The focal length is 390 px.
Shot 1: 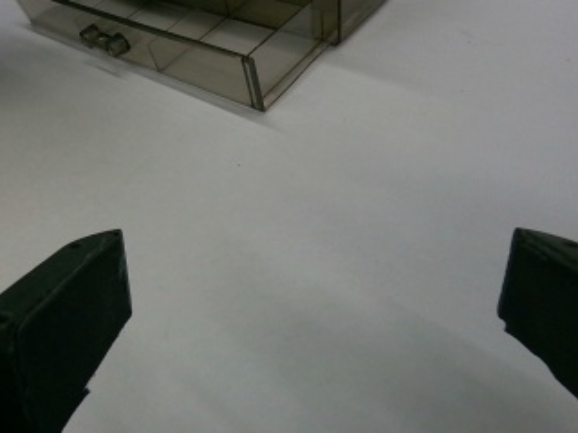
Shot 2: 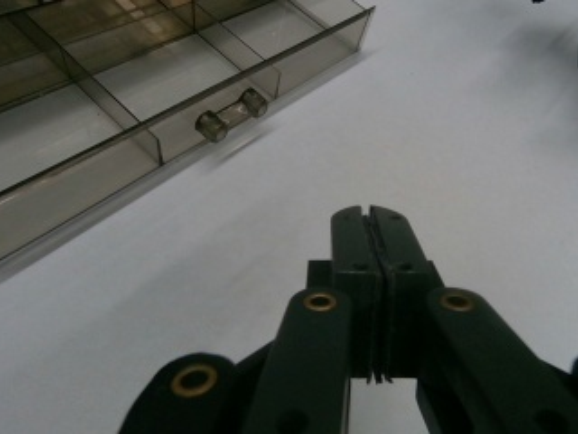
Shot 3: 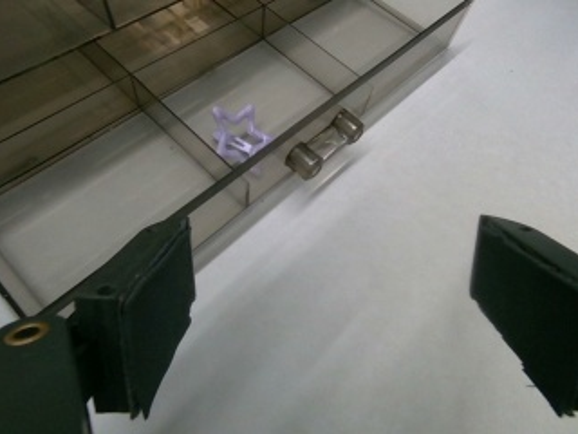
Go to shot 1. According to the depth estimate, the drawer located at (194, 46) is 18.7 cm from the camera.
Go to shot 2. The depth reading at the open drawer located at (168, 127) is 16.2 cm.
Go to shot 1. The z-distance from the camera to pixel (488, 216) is 14.7 cm.
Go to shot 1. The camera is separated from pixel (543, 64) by 20.0 cm.
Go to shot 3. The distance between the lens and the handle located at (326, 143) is 15.0 cm.
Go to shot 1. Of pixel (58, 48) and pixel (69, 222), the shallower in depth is pixel (69, 222).
